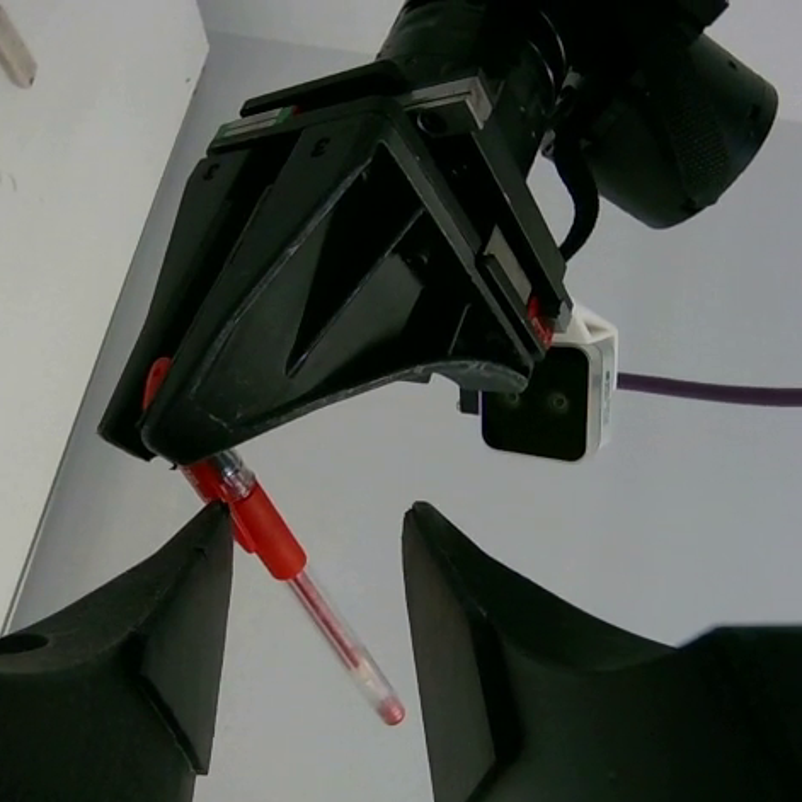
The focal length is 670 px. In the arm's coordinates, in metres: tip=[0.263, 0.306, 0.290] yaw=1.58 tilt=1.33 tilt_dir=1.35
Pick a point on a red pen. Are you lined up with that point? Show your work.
Red pen: at (220, 477)
Spot straight below the gripper: (252, 499)
Offset right in the picture ~ 0.001 m
Offset up in the picture ~ 0.006 m
Picture right, in the arm's axes = (cos(yaw), sin(yaw)) = (cos(1.58), sin(1.58)) = (-0.009, 1.000)
Picture up, in the arm's axes = (-sin(yaw), cos(yaw)) = (-1.000, -0.009)
Move = offset right * picture right + offset up * picture up = 0.001 * (-0.009, 1.000) + 0.006 * (-1.000, -0.009) = (-0.006, 0.001) m
Goal = tip + move = (0.263, 0.306) + (-0.006, 0.001) = (0.257, 0.307) m
Distance to move = sqrt((-0.006)**2 + 0.001**2) = 0.006 m
Lined up (within 0.02 m)? 0.006 < 0.02, so yes
